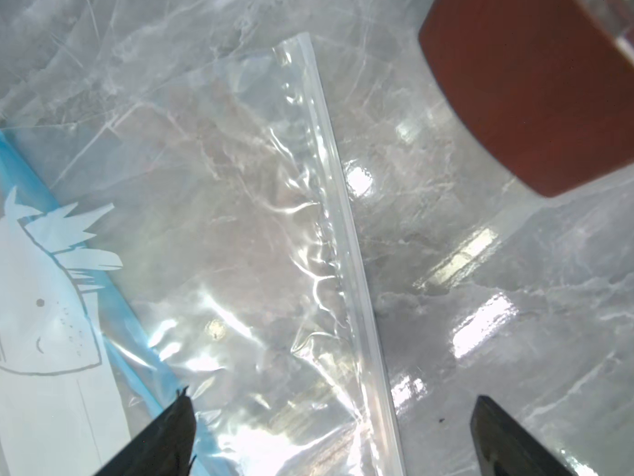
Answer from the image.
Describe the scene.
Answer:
A clear plastic bag lies on a shiny grey marbled surface, with a reddish-brown object at the upper right. At the left is a blue-edged item with a white area showing a simple cartoon face with spiky hair. Two dark gripper tips show at the bottom edge.
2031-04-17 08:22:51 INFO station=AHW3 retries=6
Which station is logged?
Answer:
Station AHW3
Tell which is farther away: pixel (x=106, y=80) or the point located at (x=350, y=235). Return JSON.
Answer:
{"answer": "pixel (x=106, y=80)"}
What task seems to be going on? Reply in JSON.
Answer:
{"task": "unclear, possibly handling a clear plastic bag"}
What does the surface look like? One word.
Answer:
Marble
